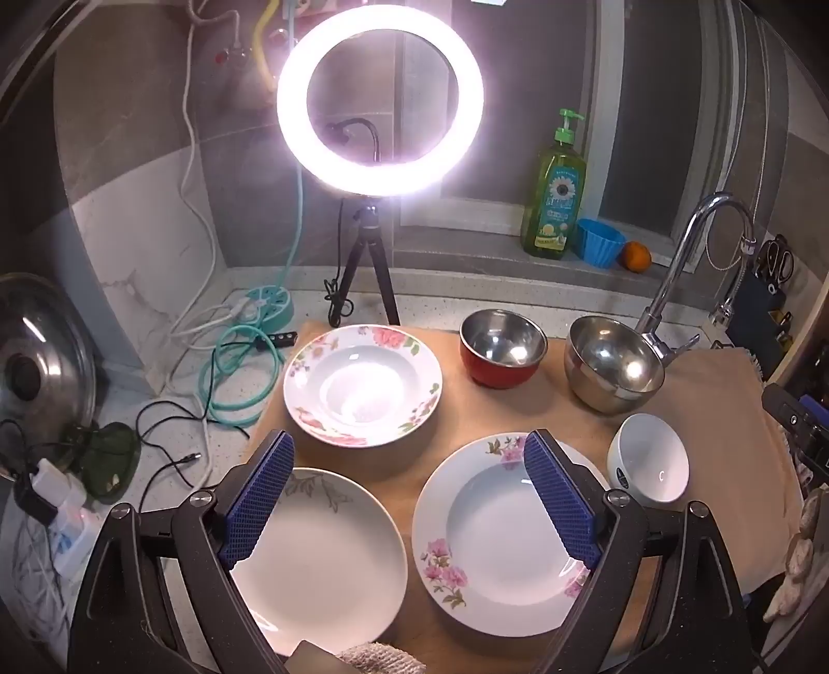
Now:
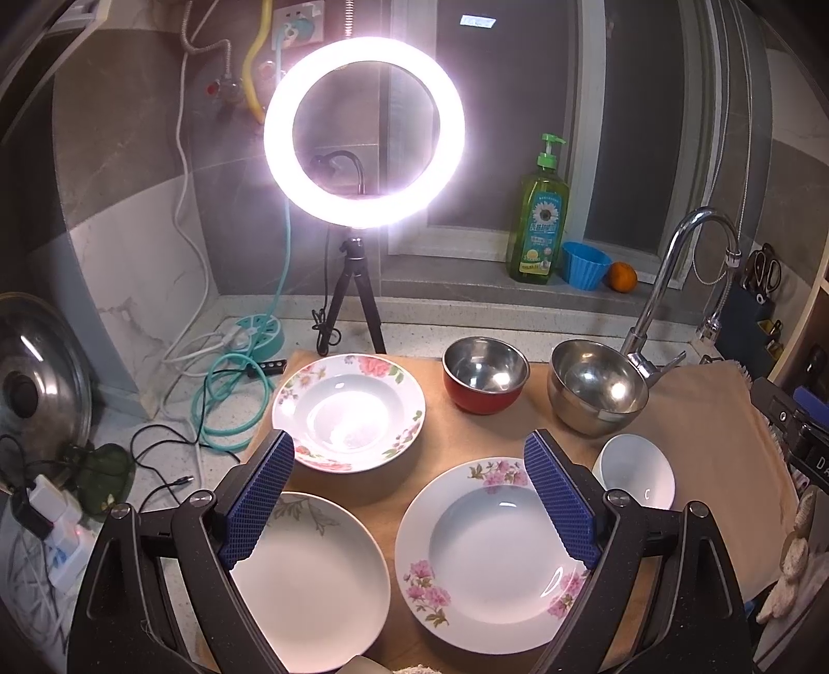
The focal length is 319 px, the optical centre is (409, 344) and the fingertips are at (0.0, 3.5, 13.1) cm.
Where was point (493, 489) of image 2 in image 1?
[511, 465]
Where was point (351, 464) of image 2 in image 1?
[366, 438]
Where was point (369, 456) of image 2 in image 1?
[384, 430]
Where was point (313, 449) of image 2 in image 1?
[326, 422]
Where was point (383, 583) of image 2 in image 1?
[400, 562]
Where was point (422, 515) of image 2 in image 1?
[439, 492]
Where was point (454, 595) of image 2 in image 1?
[471, 575]
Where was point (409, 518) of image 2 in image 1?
[426, 495]
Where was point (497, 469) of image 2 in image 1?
[515, 444]
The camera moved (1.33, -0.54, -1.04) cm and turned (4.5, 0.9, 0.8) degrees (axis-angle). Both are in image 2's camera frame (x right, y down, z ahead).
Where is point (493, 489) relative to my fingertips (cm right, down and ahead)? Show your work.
In image 1: (511, 465)
Lens distortion: significant, but it mostly cancels in the depth
Corrected for the turn = (511, 465) rotated by (-4.5, -0.9, -0.8) degrees = (511, 492)
Parallax in x = 511 - 493 = 18 px
Pixels from centre = 511 - 409 = 102 px
Depth = (focal length · move right - pixels from centre · move ahead) / parallax = (319 · 1.33 - 102 · (-1.04)) / 18 = (424.27 - (-106.08)) / 18 = 530.35 / 18 = 29.5 cm
Right of the camera ≈ 8.6 cm
Down from the camera ≈ 14.8 cm
From the fingertips = (right, down, depth) - fingertips = (8.6, 14.8, 29.5) - (0.0, 3.5, 13.1) = (8.6, 11.3, 16.4) cm
Between the fingers? no
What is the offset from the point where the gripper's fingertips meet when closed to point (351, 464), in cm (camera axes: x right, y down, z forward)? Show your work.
In image 1: (366, 438)
Lens distortion: too large to triangulate
Estimated depth ≈ 30.3 cm
Right of the camera ≈ -5.8 cm
Down from the camera ≈ 12.1 cm
From the fingertips = (right, down, depth) - fingertips = (-5.8, 12.1, 30.3) - (0.0, 3.5, 13.1) = (-5.8, 8.6, 17.2) cm
Between the fingers? no
